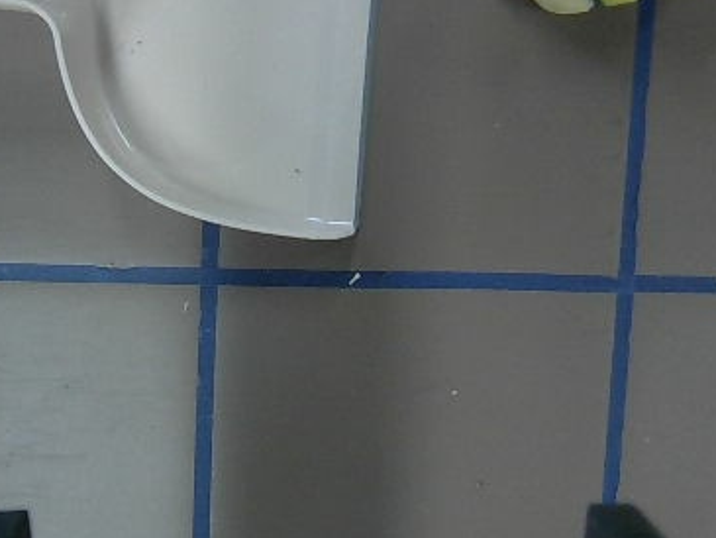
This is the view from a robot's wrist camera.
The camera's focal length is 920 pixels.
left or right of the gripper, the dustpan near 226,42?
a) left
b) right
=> a
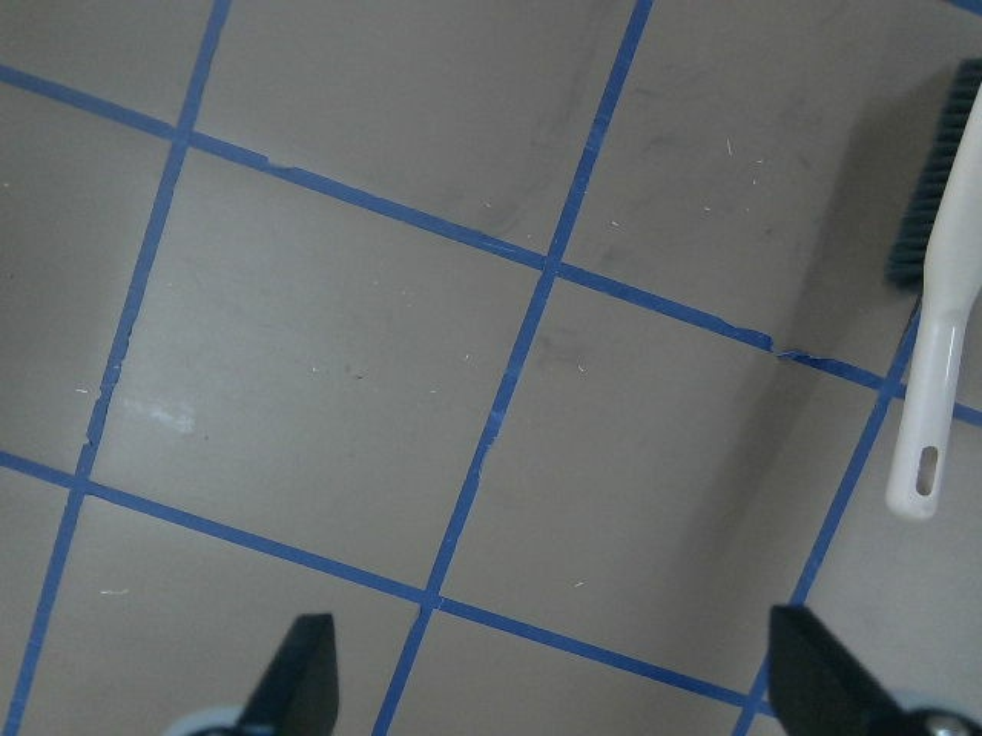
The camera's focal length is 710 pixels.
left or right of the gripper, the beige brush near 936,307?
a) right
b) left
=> a
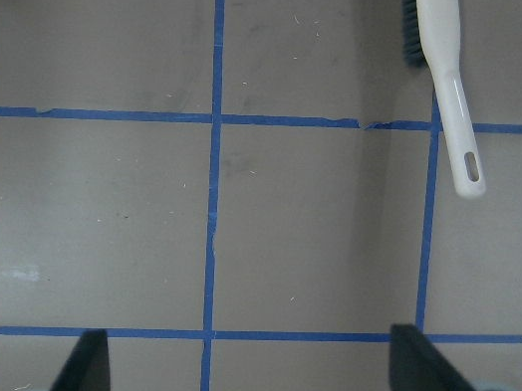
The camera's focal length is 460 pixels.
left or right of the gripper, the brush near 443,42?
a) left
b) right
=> b
